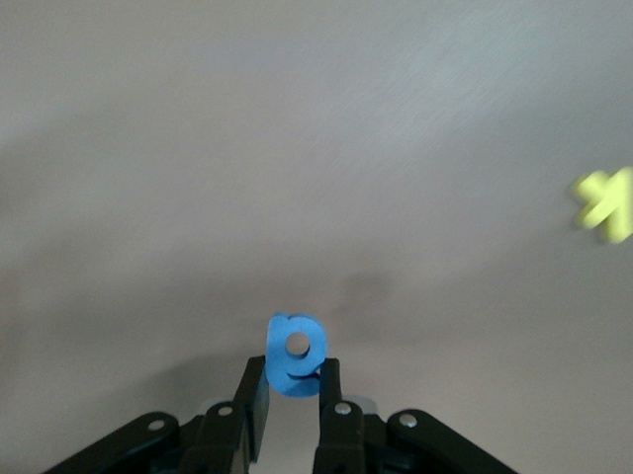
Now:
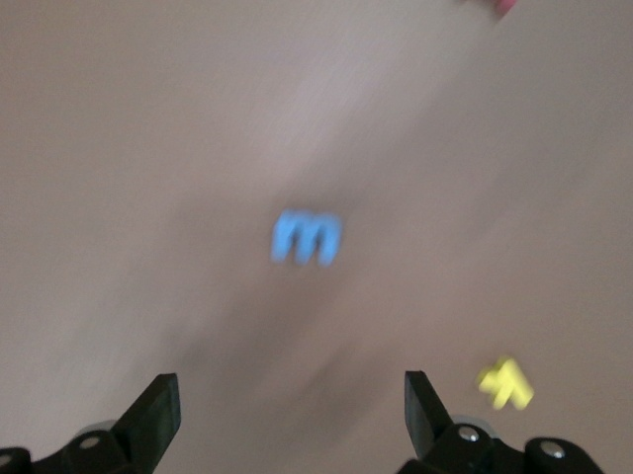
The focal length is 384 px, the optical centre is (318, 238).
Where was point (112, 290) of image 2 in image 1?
out of view
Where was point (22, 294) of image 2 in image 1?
out of view
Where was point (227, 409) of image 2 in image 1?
[221, 116]
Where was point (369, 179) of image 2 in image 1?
out of view
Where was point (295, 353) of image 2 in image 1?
[334, 79]
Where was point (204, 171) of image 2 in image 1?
out of view
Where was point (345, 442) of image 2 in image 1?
[339, 230]
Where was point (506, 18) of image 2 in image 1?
out of view
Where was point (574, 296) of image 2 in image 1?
out of view
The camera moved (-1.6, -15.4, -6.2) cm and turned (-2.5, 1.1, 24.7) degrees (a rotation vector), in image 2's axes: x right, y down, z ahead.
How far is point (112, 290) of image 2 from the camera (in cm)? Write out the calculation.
Match in image 1: out of view, so can't triangulate
Depth: about 23.2 cm
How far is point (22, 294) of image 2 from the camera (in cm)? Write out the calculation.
Match in image 1: out of view, so can't triangulate
Depth: about 22.9 cm
